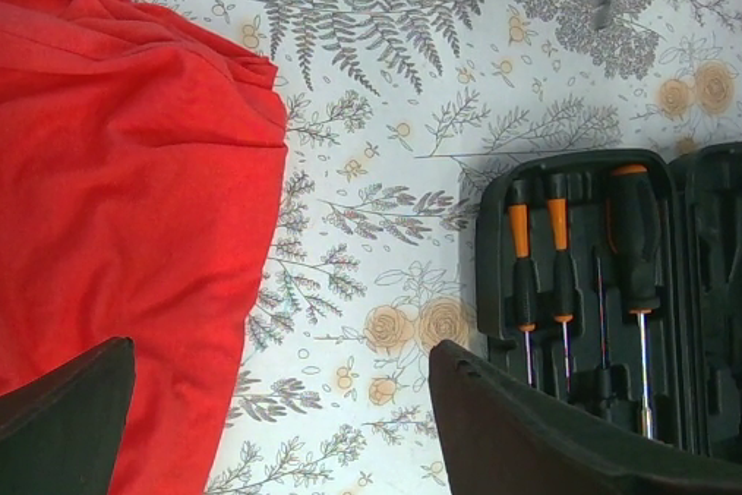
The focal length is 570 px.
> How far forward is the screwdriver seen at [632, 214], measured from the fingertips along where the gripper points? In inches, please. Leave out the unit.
7.2
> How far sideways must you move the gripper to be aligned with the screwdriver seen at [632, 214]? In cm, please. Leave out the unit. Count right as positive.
22.4
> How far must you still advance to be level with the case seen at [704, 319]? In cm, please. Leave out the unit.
15.9
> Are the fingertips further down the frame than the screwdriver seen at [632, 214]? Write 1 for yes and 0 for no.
1
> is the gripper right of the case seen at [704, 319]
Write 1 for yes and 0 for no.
0
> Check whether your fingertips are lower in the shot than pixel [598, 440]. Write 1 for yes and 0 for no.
0
